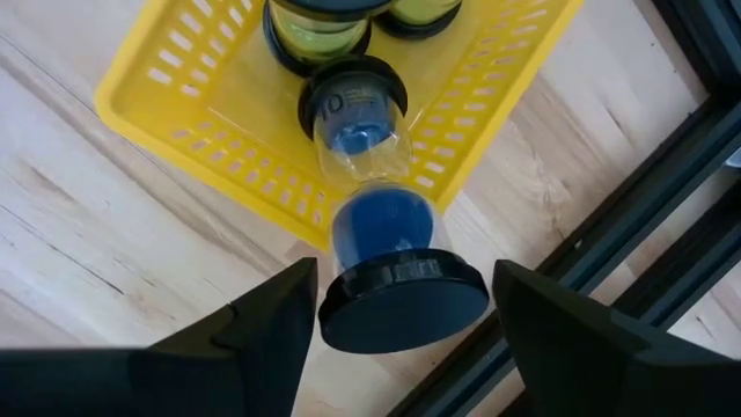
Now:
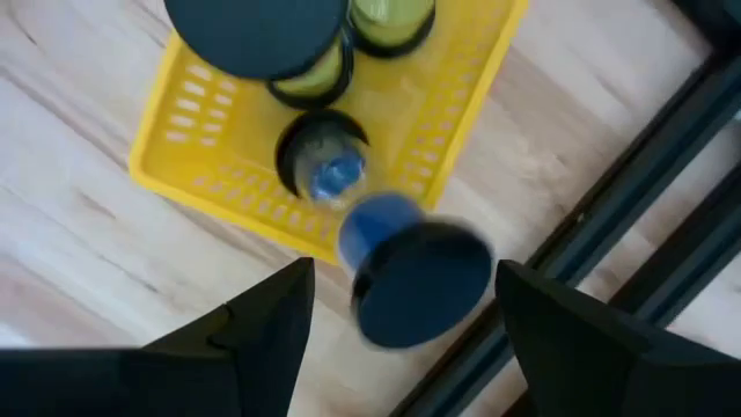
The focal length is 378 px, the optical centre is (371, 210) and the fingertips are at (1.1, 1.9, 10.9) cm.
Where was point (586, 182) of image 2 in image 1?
[585, 209]
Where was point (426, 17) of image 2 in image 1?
[456, 4]
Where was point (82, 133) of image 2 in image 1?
[39, 94]
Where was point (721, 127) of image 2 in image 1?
[714, 172]
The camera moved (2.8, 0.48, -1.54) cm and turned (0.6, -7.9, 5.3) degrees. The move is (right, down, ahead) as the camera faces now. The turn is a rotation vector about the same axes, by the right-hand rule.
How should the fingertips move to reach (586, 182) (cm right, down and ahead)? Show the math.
Match in image 1: (585, 209)
Lens distortion: small
Without the rotation = (585, 209) rotated by (-0.6, 7.9, -5.3) degrees = (659, 189)
Parallax in x = 659 − 586 = 73 px
Pixels from centre = 659 − 371 = 288 px
Depth = (focal length × move right − pixels from centre × move ahead) ÷ parallax = (378 × 2.8 − 288 × (-1.54)) ÷ 73 = (1058.4 − (-443.52)) ÷ 73 = 1501.92 ÷ 73 = 20.6 cm
Right of the camera = (x − centre x) × depth ÷ focal length = (586 − 371) × 20.6 ÷ 378 = 11.7 cm
Down from the camera = (y − centre y) × depth ÷ focal length = (182 − 210) × 20.6 ÷ 378 = -1.5 cm
From the fingertips = (right, down, depth) − fingertips = (11.7, -1.5, 20.6) − (1.1, 1.9, 10.9) = (10.6, -3.4, 9.7) cm
Between the fingers? no
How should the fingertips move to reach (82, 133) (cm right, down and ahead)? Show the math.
Match in image 1: (39, 94)
Lens distortion: small
Without the rotation = (39, 94) rotated by (-0.6, 7.9, -5.3) degrees = (115, 135)
Parallax in x = 115 − 82 = 33 px
Pixels from centre = 115 − 371 = -256 px
Depth = (focal length × move right − pixels from centre × move ahead) ÷ parallax = (378 × 2.8 − (-256) × (-1.54)) ÷ 33 = (1058.4 − 394.24) ÷ 33 = 664.16 ÷ 33 = 20.1 cm
Right of the camera ≈ -15.5 cm
Down from the camera ≈ -4.2 cm
From the fingertips = (right, down, depth) − fingertips = (-15.5, -4.2, 20.1) − (1.1, 1.9, 10.9) = (-16.6, -6.1, 9.2) cm
Between the fingers? no
